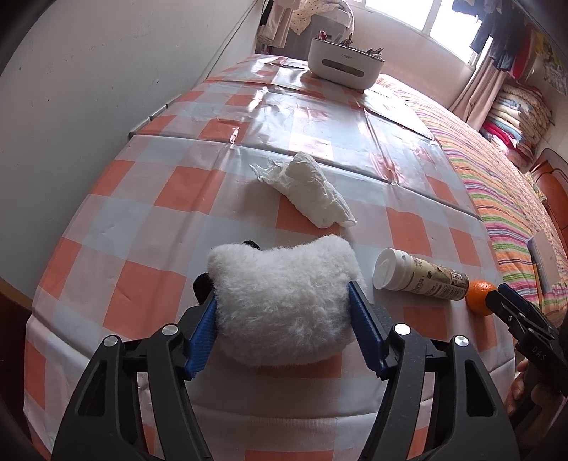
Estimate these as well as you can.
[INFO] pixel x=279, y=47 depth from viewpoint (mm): 1121
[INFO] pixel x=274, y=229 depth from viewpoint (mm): 178
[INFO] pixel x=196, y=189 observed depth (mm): 187
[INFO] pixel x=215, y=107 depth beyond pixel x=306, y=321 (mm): 189
